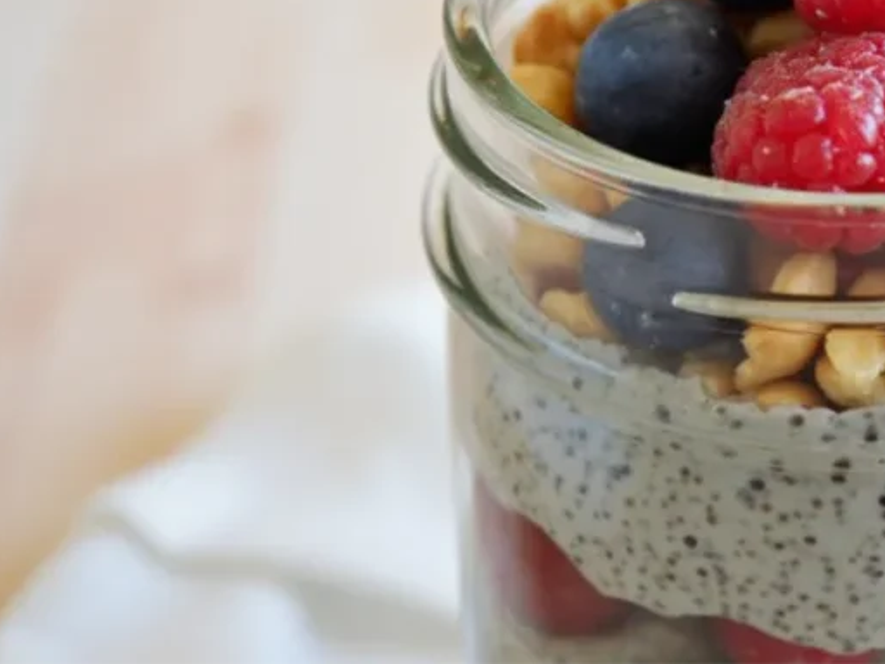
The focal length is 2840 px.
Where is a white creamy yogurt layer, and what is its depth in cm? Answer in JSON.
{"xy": [877, 488], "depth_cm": 24.0}
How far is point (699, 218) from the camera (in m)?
0.231
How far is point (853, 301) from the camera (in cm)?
23.1
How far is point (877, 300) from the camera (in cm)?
23.1
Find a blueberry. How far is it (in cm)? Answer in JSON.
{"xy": [657, 80], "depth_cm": 24.4}
